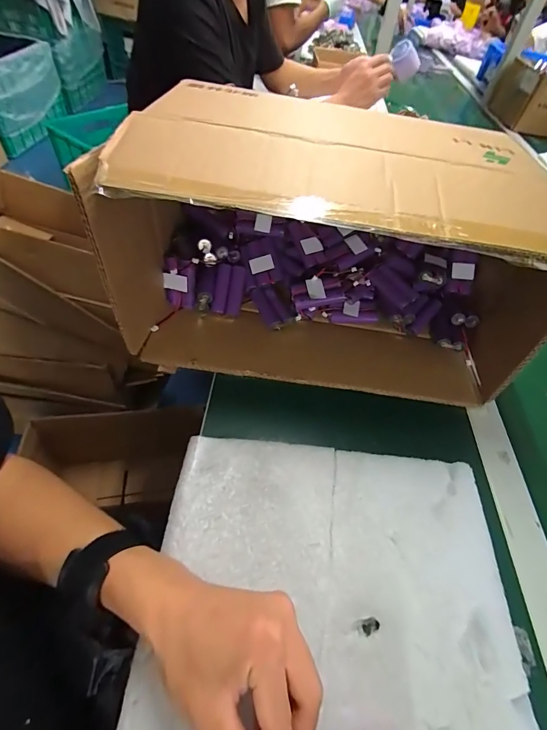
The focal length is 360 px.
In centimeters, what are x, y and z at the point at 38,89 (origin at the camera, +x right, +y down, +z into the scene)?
(-120.6, -143.0, 187.1)

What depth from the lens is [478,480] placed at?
35.7 centimetres

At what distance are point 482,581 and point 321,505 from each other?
0.14m

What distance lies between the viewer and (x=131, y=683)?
26.4cm

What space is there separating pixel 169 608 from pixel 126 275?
0.29m

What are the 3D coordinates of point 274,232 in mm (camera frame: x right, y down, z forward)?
(2, -180, 478)

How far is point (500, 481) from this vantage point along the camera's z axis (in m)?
0.36

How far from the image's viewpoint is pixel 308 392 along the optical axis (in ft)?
1.36

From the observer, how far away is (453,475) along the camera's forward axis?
359 millimetres

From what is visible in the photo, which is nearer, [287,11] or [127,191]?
[127,191]

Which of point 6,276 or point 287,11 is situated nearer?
point 6,276

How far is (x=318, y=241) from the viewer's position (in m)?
0.48

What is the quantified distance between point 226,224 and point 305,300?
148 mm

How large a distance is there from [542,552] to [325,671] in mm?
223

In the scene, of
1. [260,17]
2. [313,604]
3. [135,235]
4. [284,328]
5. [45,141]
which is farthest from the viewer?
[45,141]

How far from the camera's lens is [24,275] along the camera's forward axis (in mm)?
697

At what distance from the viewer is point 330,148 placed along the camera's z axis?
0.31m

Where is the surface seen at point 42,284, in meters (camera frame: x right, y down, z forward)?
(-0.430, -0.155, 0.708)

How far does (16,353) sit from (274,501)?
0.74m

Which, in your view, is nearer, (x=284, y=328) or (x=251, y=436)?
(x=251, y=436)

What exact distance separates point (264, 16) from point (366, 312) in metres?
0.94

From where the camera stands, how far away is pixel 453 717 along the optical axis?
10.19 inches

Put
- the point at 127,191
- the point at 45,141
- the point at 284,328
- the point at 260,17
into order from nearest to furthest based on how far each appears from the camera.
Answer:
the point at 127,191, the point at 284,328, the point at 260,17, the point at 45,141
